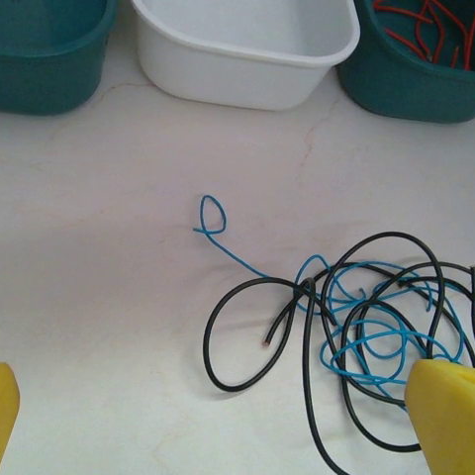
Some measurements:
If the arm reached for the image centre instead of the dark teal plastic tray located at (27, 56), which way would it need to shift to reach the dark teal plastic tray located at (27, 56), left or right? Answer: left
To slide the dark teal plastic tray located at (27, 56) away from the centre of the photo, which side of it should you push on, left or right? Answer: right
